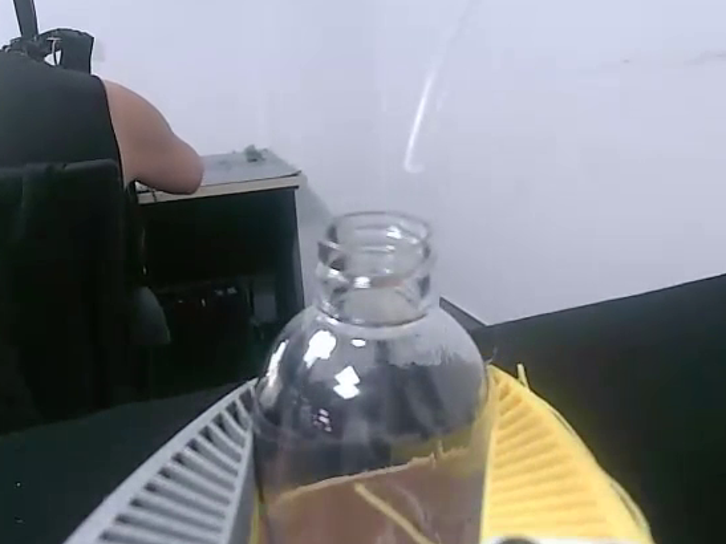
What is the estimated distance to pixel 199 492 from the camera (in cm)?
9.3

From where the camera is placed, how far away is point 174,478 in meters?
0.094

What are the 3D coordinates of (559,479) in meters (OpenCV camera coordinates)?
(0.032, 0.034, 0.096)

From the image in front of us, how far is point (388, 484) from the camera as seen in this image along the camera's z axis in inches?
4.13

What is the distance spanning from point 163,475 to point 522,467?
0.059m

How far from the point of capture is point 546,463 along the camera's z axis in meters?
0.100

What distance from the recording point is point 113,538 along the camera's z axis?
82 millimetres

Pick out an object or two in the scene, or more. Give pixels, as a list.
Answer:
- black chair [41, 283]
- white wall [625, 122]
- desk [220, 179]

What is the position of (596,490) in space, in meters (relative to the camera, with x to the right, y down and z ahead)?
(0.037, 0.034, 0.093)

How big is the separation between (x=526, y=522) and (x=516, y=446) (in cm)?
1.7

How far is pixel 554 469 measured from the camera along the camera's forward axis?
9.9 centimetres

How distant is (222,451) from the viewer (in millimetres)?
102

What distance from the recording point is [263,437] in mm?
111
